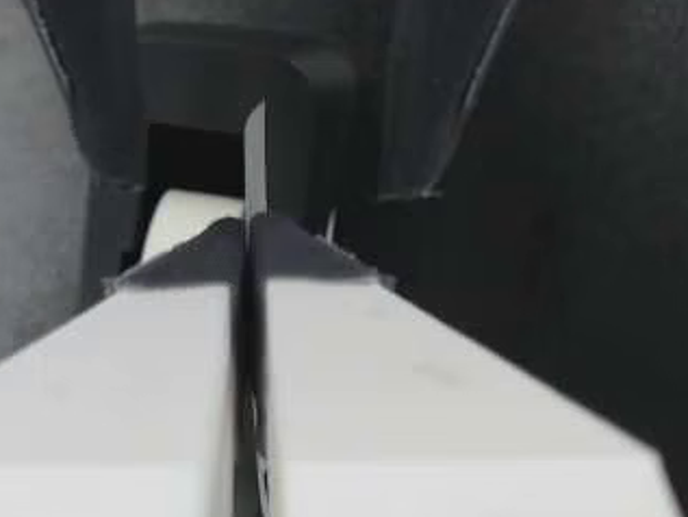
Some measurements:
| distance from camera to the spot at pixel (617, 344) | 36.9 cm |
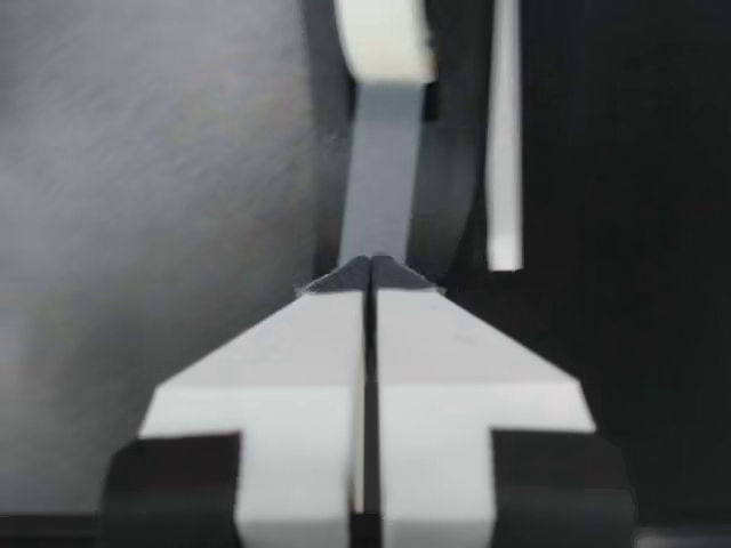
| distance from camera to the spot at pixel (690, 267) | 23.6 cm |
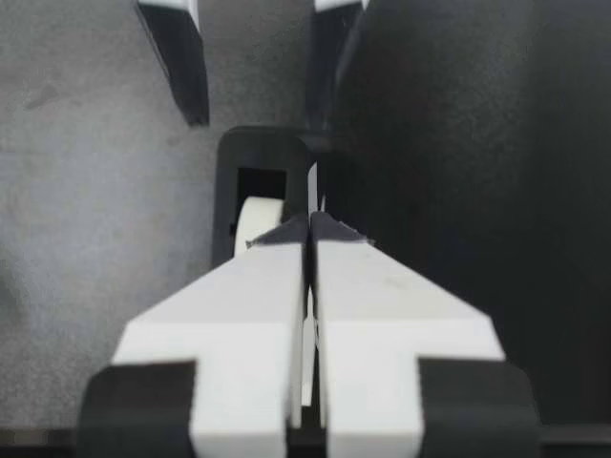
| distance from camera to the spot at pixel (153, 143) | 39.9 cm |
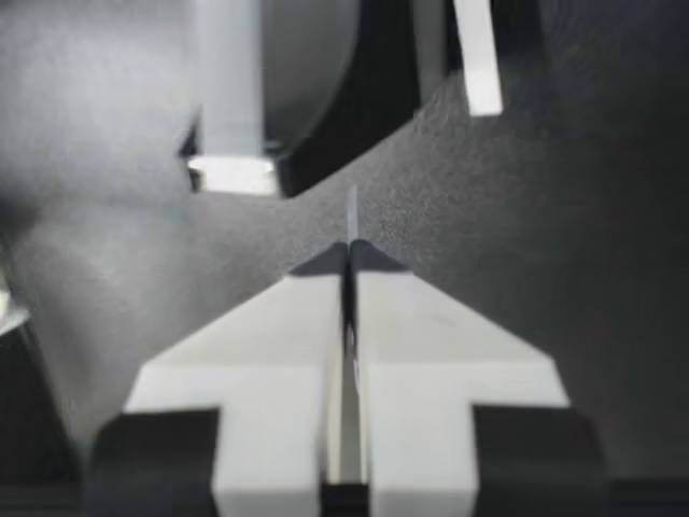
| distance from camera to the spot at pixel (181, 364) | 6.8 cm |
